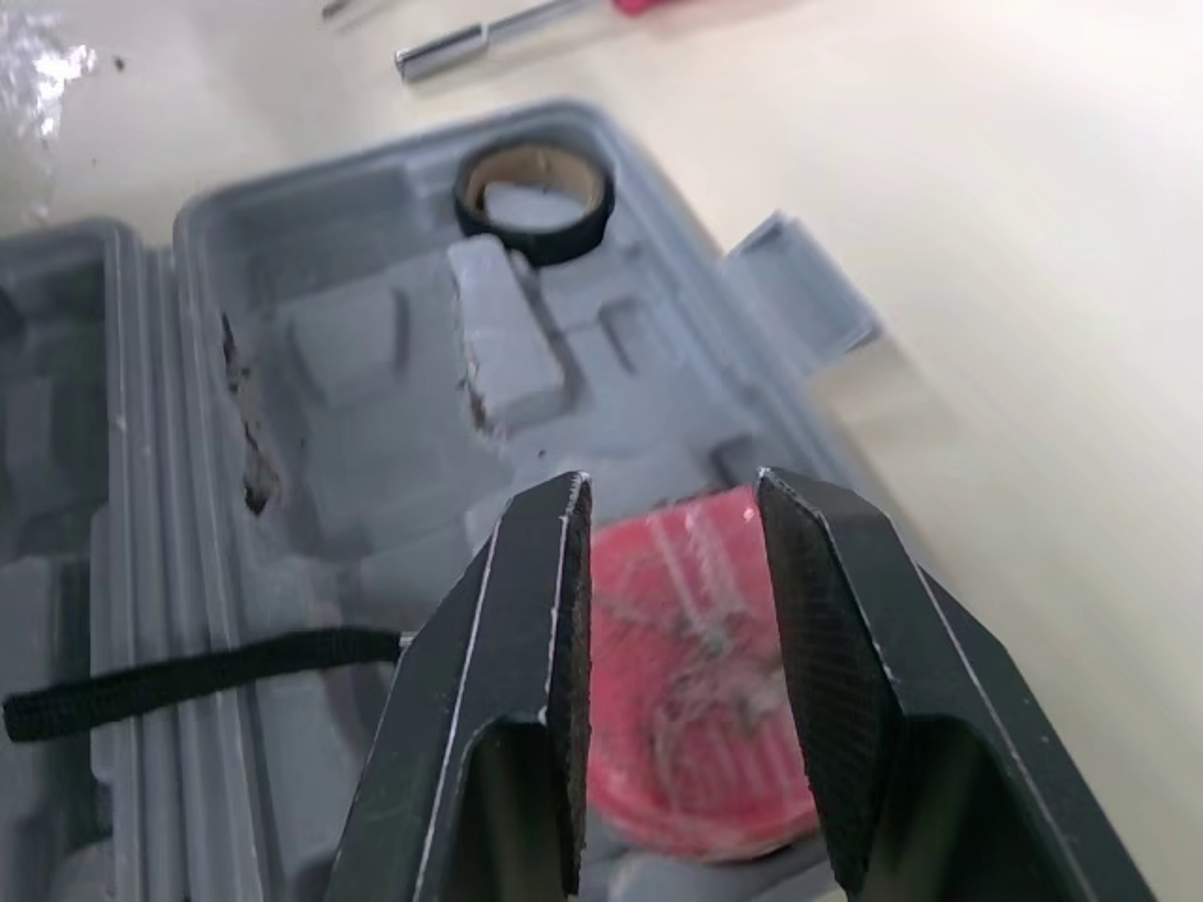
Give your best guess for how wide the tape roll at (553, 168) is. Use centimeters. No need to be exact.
Around 4 centimeters, I'd say.
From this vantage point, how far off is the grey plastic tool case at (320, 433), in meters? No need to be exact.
It's about 0.16 meters away.
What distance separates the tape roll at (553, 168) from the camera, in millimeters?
198 millimeters, roughly.
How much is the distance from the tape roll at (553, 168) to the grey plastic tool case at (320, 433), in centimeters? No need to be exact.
Close to 10 centimeters.
